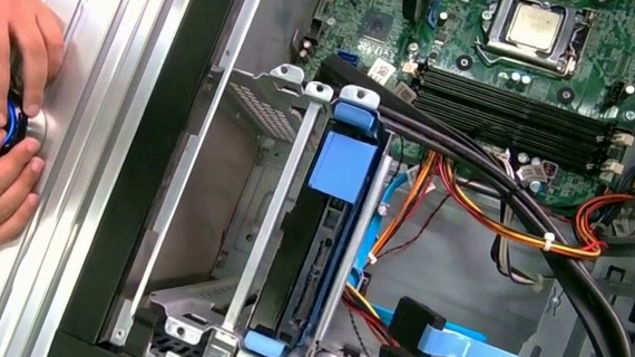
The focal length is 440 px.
Input: If the square chip socket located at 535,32 were dragged vertically to the bottom of the photo, would the bottom-right quarter contain it?
Output: Yes
Input: For a person standing where the camera is and facing the same way, which hand, left or right, is nearer to the square chip socket?
Output: Right
Input: If this photo were rotated 180 degrees, would the green circuit board located at 622,47 end up right of centre?
Output: No
